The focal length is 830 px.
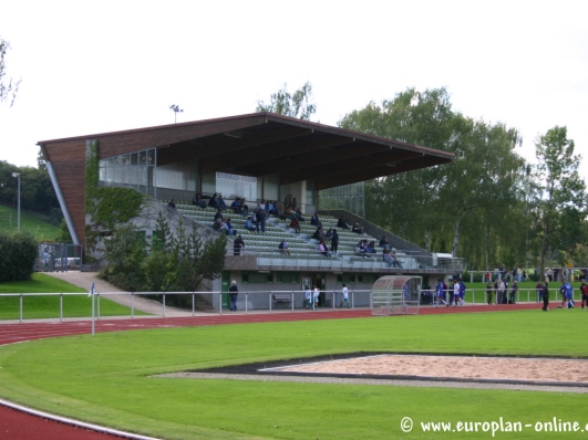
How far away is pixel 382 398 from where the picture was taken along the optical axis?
12.6 meters

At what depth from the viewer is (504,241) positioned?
7186 cm

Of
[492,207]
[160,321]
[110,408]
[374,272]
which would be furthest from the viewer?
[492,207]

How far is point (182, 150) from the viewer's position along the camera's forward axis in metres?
53.2

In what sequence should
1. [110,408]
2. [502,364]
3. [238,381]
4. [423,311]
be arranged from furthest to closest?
1. [423,311]
2. [502,364]
3. [238,381]
4. [110,408]

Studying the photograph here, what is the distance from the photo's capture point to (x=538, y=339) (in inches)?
945

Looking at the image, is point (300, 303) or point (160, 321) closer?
point (160, 321)

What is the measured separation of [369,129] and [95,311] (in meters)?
39.8

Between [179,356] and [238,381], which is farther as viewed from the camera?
[179,356]

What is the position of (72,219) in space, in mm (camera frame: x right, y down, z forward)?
(-14041, -35, 52604)

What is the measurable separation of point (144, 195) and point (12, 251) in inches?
368

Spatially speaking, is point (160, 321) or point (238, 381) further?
point (160, 321)

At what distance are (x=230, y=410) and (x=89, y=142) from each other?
43.0 m

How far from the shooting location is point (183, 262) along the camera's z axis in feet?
140

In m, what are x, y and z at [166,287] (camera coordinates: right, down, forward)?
(-6.54, 3.50, 42.62)

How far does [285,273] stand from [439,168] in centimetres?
2630

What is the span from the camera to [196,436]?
9.91 metres

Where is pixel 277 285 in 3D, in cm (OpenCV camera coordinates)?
(-100, 396, 4999)

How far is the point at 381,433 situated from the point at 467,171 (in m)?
62.5

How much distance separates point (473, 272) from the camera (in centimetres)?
7485

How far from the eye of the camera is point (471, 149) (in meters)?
71.0

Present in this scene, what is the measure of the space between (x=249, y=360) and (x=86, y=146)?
36814 mm

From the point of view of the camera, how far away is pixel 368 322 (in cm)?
3436
